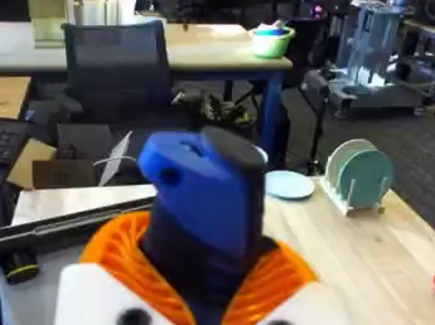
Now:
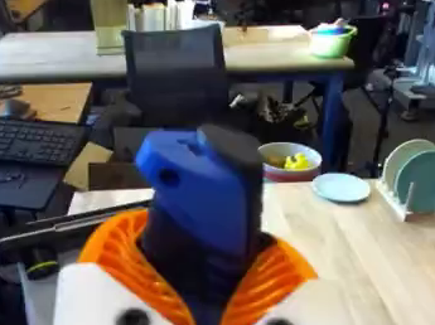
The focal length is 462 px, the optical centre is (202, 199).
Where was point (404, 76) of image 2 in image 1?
[337, 77]
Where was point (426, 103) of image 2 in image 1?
[357, 103]
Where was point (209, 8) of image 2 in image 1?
[151, 4]
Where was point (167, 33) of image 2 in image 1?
[108, 28]
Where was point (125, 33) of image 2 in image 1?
[65, 26]
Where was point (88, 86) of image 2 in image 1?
[27, 80]
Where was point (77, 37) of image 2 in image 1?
[12, 28]
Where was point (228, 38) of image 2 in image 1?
[170, 35]
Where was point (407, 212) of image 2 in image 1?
[349, 207]
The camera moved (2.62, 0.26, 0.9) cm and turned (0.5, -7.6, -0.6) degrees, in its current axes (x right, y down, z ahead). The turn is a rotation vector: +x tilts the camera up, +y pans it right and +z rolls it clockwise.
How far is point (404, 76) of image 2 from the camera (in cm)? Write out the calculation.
Match in image 1: (337, 77)
Lens distortion: small
With the camera's turn undone = (337, 77) rotated by (-0.5, 7.6, 0.6) degrees = (408, 77)
Shift in x = 408 - 404 = 4 px, too small to triangulate
Estimated depth ~ 337.0 cm
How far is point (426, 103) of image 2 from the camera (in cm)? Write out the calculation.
Match in image 1: (357, 103)
Lens distortion: small
With the camera's turn undone = (357, 103) rotated by (-0.5, 7.6, 0.6) degrees = (429, 104)
Shift in x = 429 - 426 = 3 px, too small to triangulate
Estimated depth ~ 307.6 cm
